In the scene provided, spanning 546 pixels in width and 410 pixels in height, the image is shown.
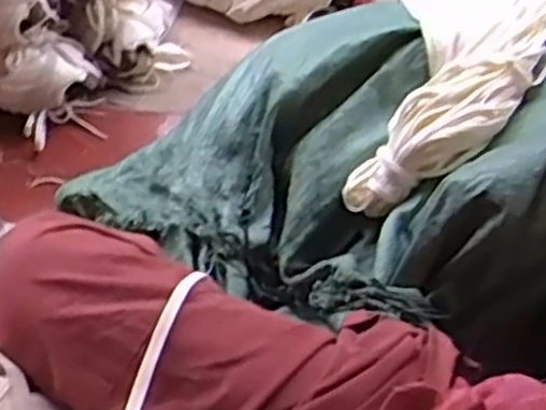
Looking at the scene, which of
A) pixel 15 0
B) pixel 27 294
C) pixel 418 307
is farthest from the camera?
pixel 15 0

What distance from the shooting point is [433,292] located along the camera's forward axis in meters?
0.835

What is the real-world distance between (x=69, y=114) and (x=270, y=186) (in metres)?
0.387

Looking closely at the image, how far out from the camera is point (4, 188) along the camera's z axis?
1.116 metres

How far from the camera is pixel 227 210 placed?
3.145 feet

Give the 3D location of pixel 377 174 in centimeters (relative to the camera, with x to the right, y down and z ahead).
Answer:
(11.8, -3.4, 90.5)

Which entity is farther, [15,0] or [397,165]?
[15,0]

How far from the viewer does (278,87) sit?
0.946 meters

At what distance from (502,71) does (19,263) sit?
588 mm

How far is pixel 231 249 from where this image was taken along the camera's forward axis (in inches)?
37.28

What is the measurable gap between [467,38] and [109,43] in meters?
0.539

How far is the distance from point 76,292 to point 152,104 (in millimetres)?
801

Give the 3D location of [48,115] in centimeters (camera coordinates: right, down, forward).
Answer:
(-32.6, -13.0, 116.9)

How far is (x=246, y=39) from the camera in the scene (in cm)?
138.9

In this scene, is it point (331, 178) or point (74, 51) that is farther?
point (74, 51)

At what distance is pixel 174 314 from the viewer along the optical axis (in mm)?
508

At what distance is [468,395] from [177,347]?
0.180 meters

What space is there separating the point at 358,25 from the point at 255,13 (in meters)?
0.430

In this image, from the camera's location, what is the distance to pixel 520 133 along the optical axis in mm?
850

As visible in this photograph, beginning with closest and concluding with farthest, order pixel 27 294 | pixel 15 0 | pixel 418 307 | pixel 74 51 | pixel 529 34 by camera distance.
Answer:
pixel 27 294 < pixel 418 307 < pixel 529 34 < pixel 15 0 < pixel 74 51

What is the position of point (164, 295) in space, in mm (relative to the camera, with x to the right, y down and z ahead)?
(-71, 59, 530)

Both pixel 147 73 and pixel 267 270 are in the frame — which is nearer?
pixel 267 270

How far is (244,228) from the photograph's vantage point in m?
0.959
